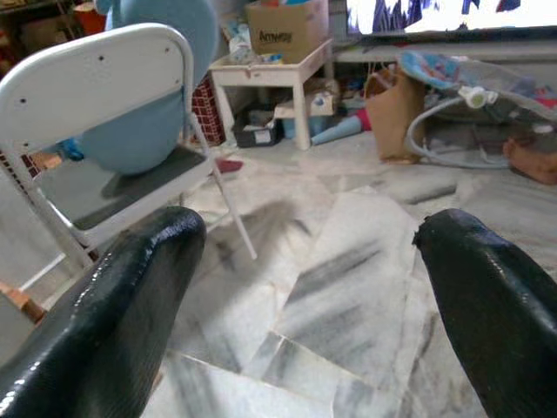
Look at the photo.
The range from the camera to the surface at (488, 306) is 2.8 inches.
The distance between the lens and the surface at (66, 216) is 31.6 inches.
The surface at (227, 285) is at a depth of 42.9 inches.
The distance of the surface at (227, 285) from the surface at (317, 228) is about 14.4 inches.
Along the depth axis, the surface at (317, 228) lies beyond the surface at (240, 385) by 15.7 inches.
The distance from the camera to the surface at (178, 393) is 33.3 inches.
